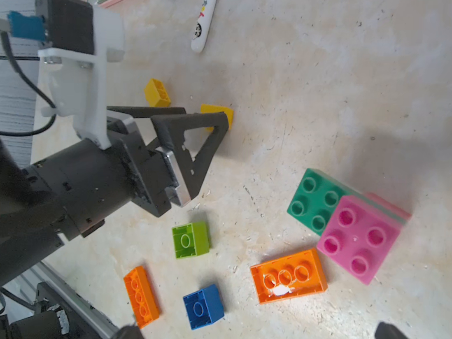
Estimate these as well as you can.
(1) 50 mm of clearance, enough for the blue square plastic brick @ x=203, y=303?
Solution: Yes
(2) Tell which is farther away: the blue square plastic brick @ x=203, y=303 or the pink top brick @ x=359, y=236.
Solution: The blue square plastic brick, it's more distant.
